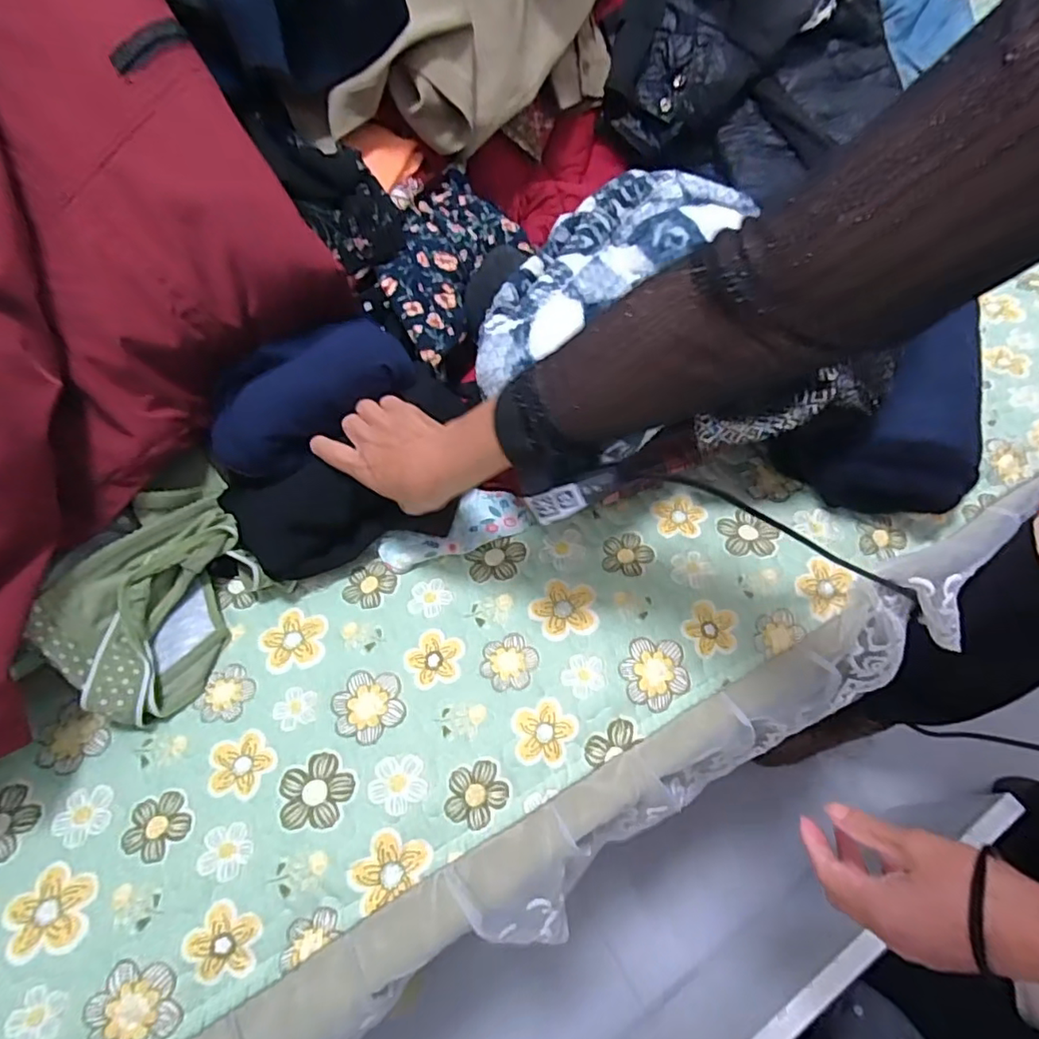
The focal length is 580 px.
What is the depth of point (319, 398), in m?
0.480
